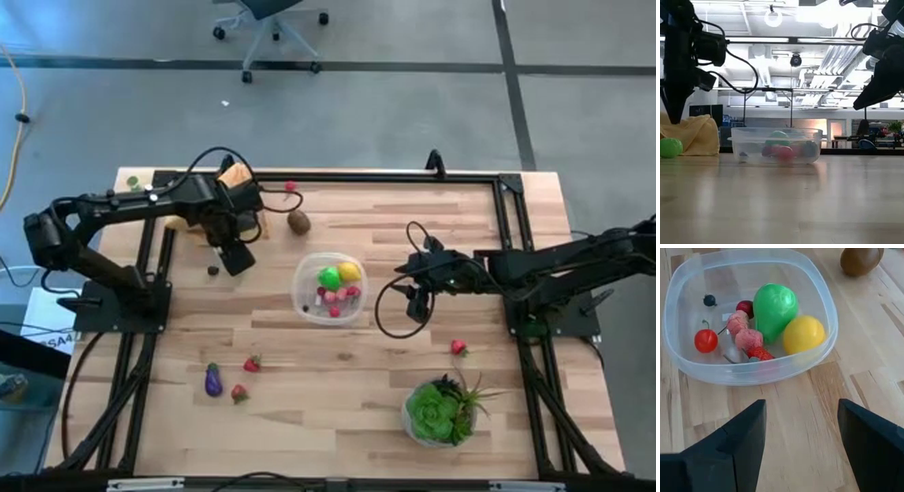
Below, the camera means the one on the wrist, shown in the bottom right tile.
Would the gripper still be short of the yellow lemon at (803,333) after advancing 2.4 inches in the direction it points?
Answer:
Yes
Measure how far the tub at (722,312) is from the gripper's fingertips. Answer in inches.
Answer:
Looks like 8.2 inches.
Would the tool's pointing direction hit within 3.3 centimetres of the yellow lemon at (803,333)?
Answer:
Yes
